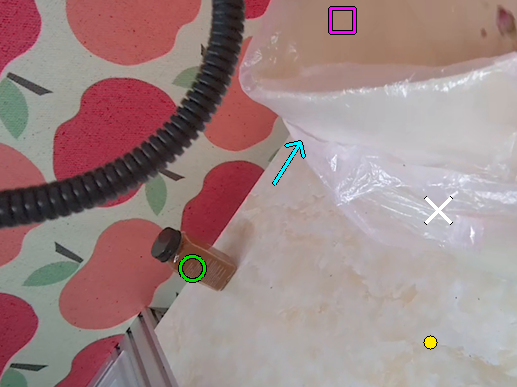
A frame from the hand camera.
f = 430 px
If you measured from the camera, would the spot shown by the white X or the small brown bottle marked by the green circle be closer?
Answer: the spot shown by the white X
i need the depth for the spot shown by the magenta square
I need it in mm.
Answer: around 276 mm
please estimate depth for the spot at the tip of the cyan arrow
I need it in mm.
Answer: around 247 mm
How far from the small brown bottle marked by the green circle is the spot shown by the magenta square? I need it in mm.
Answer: around 425 mm
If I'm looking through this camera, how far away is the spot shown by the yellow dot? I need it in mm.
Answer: around 372 mm
